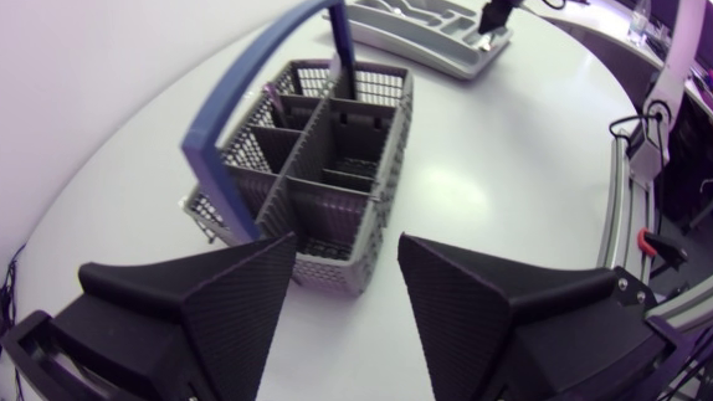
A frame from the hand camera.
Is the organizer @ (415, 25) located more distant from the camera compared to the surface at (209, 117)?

Yes

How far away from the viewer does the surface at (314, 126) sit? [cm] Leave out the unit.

24.5

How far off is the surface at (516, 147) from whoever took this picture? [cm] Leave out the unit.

35.3

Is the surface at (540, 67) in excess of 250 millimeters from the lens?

Yes

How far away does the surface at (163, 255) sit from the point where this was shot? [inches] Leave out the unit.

12.1

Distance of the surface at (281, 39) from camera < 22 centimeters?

Yes

